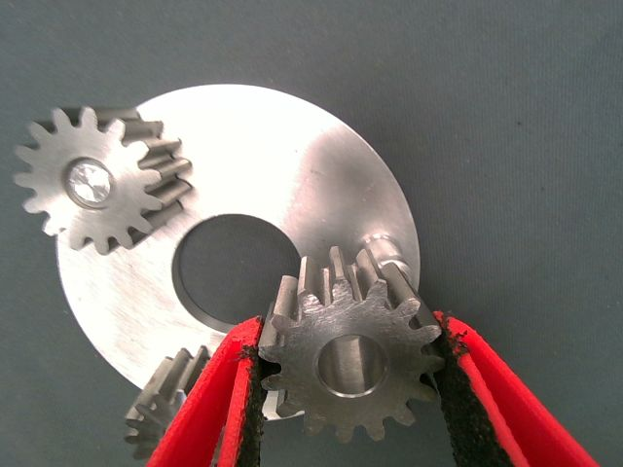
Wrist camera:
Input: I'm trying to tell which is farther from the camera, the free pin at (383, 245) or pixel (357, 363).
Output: free pin at (383, 245)
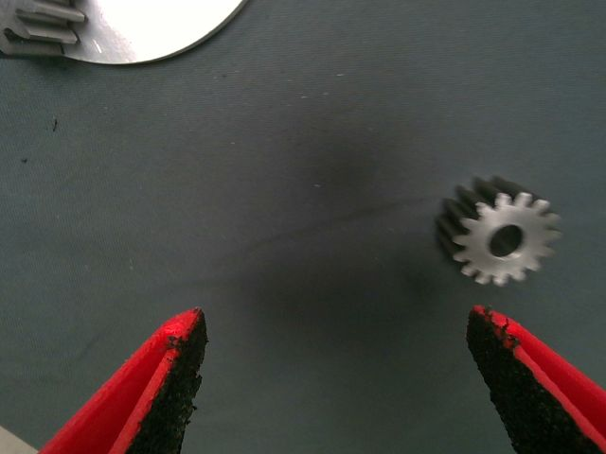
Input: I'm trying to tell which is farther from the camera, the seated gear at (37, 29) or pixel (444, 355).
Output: pixel (444, 355)
